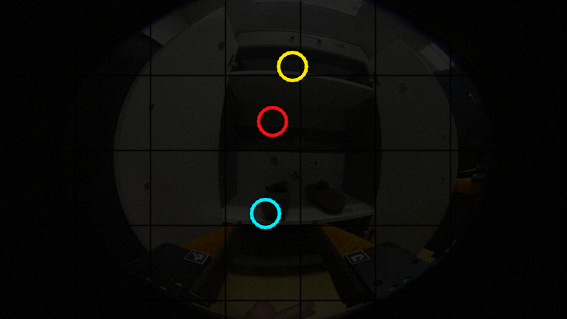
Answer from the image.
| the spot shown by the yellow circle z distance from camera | 17.9 inches |
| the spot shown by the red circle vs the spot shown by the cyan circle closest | the spot shown by the cyan circle |
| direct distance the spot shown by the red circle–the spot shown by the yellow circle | 11.4 inches |
